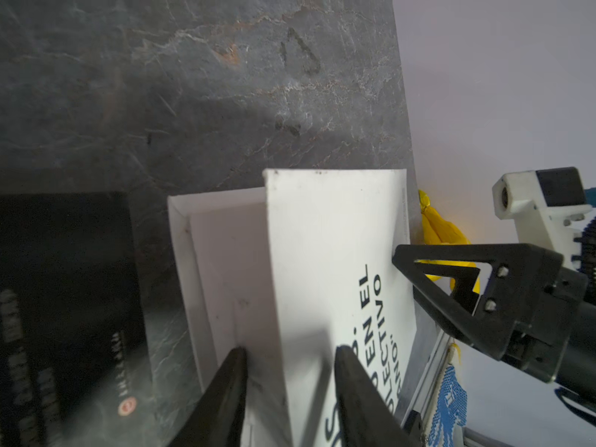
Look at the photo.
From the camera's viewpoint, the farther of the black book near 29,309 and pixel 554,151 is pixel 554,151.
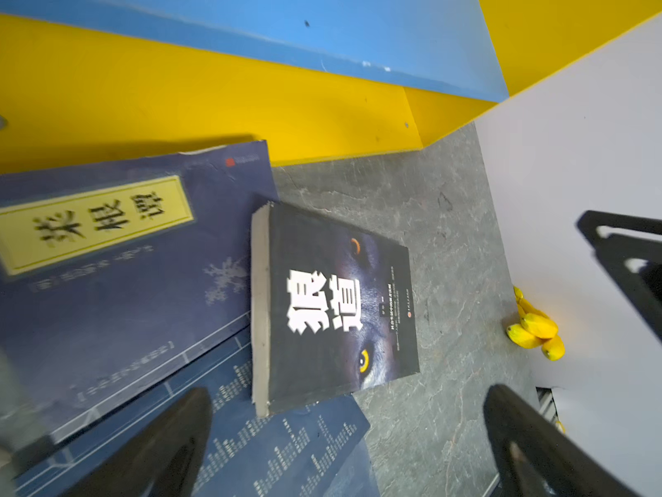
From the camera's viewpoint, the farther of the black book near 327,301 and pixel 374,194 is pixel 374,194.
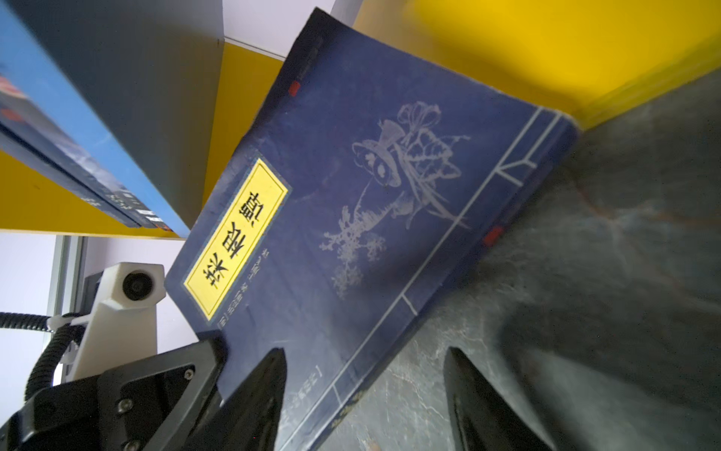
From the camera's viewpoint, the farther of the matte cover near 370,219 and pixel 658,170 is the matte cover near 370,219.
